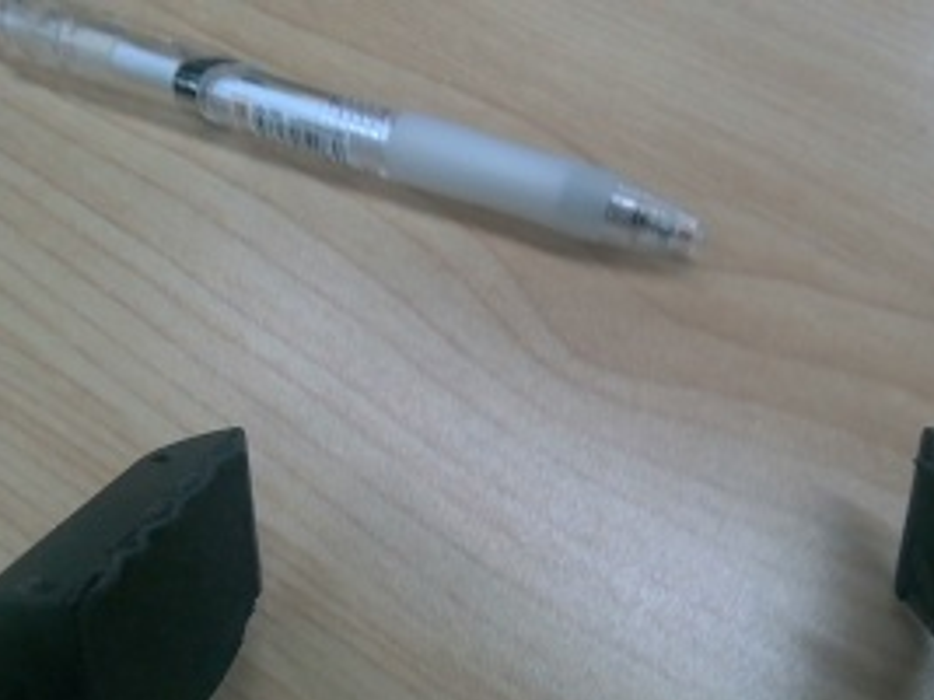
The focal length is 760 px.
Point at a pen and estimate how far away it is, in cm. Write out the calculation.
Pixel: (330, 124)
Edges: (321, 160), (341, 100)
Span in the image = sqrt((341 - 321)^2 + (160 - 100)^2) = 63 px
Real span ≈ 1.1 cm
Distance = focal length * real span / span in the image = 760 * 1.1 / 63 = 13.3 cm
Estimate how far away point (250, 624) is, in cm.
10.3
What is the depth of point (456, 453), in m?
0.113
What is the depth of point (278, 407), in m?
0.117
